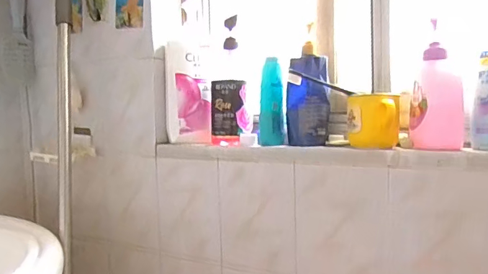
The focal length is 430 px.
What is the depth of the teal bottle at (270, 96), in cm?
77.3
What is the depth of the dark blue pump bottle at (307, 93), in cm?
74.3
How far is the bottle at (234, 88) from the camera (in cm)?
81.6
